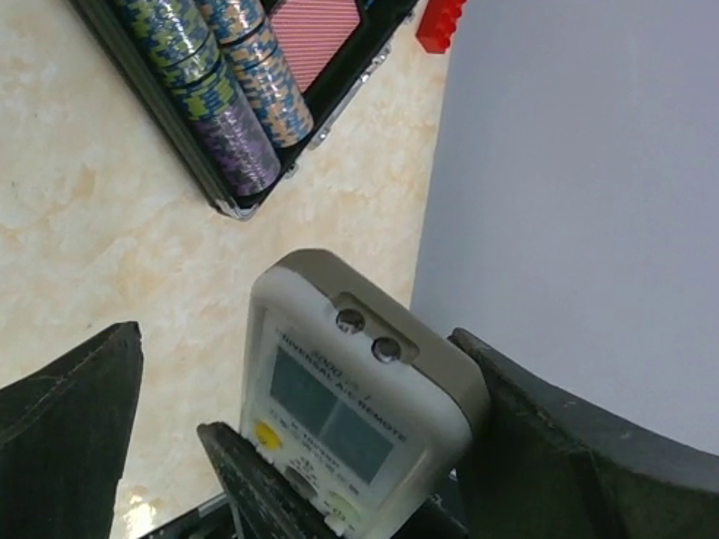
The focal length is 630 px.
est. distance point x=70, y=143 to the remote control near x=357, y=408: 294 millimeters
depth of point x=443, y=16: 608 millimeters
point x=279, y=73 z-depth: 401 millimeters
